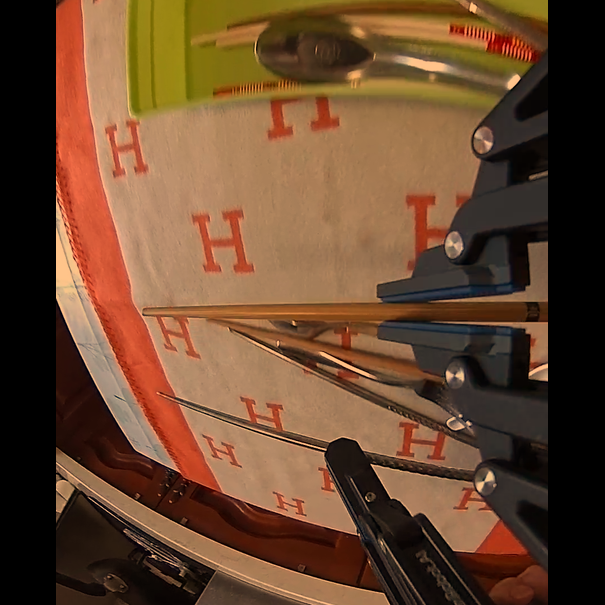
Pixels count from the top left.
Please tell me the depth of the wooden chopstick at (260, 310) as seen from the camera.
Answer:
About 0.148 metres.
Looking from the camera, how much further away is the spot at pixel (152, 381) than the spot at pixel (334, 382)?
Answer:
About 0.111 metres.
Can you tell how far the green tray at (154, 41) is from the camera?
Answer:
About 0.149 metres.
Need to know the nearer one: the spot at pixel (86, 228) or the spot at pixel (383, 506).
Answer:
The spot at pixel (383, 506).
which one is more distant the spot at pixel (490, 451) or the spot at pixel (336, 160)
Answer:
The spot at pixel (336, 160).
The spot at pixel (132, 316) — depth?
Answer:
About 0.323 metres.
